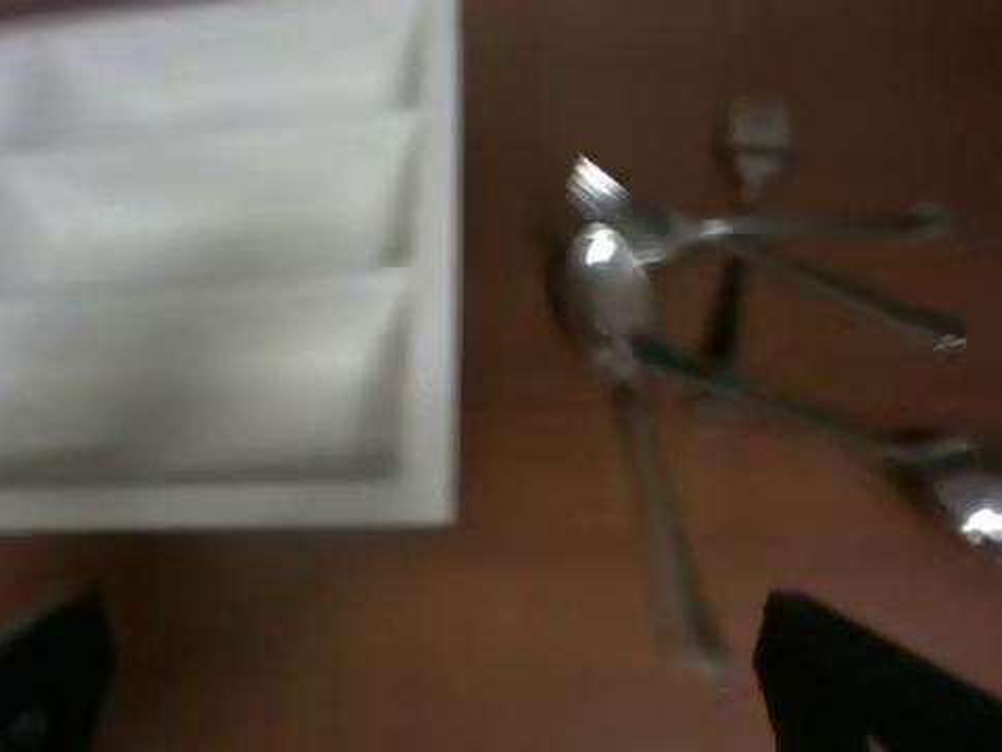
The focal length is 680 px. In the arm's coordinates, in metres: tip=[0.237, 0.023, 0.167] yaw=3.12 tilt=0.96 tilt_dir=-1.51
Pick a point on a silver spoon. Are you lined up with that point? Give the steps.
Silver spoon: pixel (990, 502)
Spot straight below the gripper: (484, 712)
Error right in the image ≈ 0.197 m
Error up in the image ≈ 0.071 m
Image right, in the arm's axes = (cos(yaw), sin(yaw)) = (cos(3.12), sin(3.12)) = (-1.000, 0.022)
Image up, in the arm's axes = (-sin(yaw), cos(yaw)) = (-0.022, -1.000)
Move = error right · image right + error up · image up = 0.197 · (-1.000, 0.022) + 0.071 · (-0.022, -1.000) = (-0.199, -0.067) m
Goal = tip + move = (0.237, 0.023) + (-0.199, -0.067) = (0.038, -0.044) m
Distance to move = √((-0.199)² + (-0.067)²) = 0.210 m
Lined up (within 0.02 m)? 0.210 ≥ 0.02, so no
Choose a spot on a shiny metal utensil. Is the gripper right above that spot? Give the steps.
Shiny metal utensil: pixel (595, 280)
Spot straight below the gripper: (484, 712)
Error right in the image ≈ 0.060 m
Error up in the image ≈ 0.183 m
Image right, in the arm's axes = (cos(yaw), sin(yaw)) = (cos(3.12), sin(3.12)) = (-1.000, 0.022)
Image up, in the arm's axes = (-sin(yaw), cos(yaw)) = (-0.022, -1.000)
Move = error right · image right + error up · image up = 0.060 · (-1.000, 0.022) + 0.183 · (-0.022, -1.000) = (-0.064, -0.182) m
Goal = tip + move = (0.237, 0.023) + (-0.064, -0.182) = (0.173, -0.159) m
Distance to move = √((-0.064)² + (-0.182)²) = 0.193 m
Lined up (within 0.02 m)? 0.193 ≥ 0.02, so no
